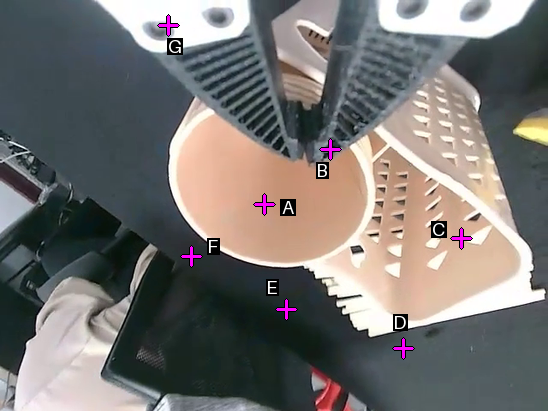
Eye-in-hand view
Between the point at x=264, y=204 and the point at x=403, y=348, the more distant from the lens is the point at x=403, y=348.
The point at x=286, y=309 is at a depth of 50.0 cm.
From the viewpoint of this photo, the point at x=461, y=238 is 21.7 cm away.
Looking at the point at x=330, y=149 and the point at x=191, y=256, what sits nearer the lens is the point at x=330, y=149.
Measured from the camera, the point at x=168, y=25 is 7.9 cm away.
